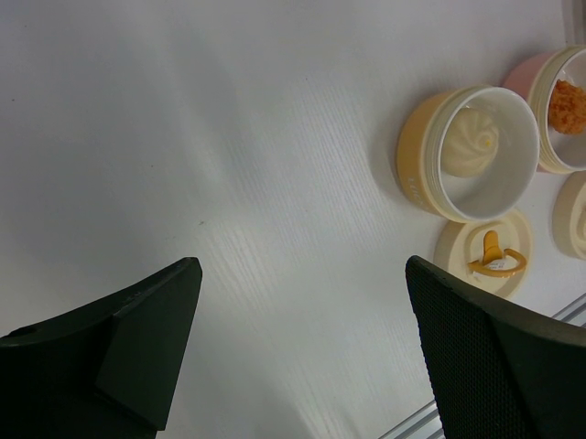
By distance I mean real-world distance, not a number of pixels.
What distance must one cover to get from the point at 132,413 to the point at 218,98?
218 millimetres

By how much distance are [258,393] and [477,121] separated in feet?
0.990

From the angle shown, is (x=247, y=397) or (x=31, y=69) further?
(x=247, y=397)

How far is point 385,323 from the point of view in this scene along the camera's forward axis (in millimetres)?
354

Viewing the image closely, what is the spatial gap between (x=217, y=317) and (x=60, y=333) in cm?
22.8

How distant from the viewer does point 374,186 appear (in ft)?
1.046

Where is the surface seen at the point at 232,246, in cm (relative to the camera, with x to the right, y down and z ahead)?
(-5.2, 2.1, 28.5)

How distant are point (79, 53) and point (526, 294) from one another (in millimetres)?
493

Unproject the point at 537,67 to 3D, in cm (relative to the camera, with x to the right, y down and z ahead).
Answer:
(21.5, -13.7, 31.7)

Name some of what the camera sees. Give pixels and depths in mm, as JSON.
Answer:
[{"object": "cream-yellow tub", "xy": [421, 145], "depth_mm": 284}, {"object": "orange chunk", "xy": [569, 95], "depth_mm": 328}, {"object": "pink tub", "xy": [536, 78], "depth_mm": 311}, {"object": "whitish ball", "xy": [472, 142], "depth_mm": 292}]

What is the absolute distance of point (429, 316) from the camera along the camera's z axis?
12.2cm

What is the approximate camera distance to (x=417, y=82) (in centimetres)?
31.4

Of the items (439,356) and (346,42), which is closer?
(439,356)

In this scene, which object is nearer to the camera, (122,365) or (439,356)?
(122,365)

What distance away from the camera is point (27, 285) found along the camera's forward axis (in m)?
0.242

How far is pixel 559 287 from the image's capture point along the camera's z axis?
438mm

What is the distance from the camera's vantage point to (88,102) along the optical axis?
234mm

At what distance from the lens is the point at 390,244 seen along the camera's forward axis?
0.337 metres
